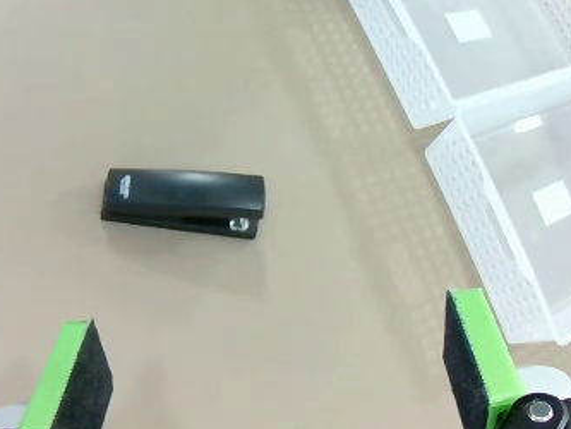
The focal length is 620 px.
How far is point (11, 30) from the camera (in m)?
0.501
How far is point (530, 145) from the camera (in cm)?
58.8
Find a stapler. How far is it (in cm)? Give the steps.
Position in the image: (184, 201)
Edges: (104, 192), (264, 208)
Span in the image = sqrt((264 - 104)^2 + (208 - 192)^2) = 161 px
True span: about 11.3 cm
Depth = focal length * true span / span in the image = 620 * 11.3 / 161 = 43.5 cm
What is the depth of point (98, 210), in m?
0.460
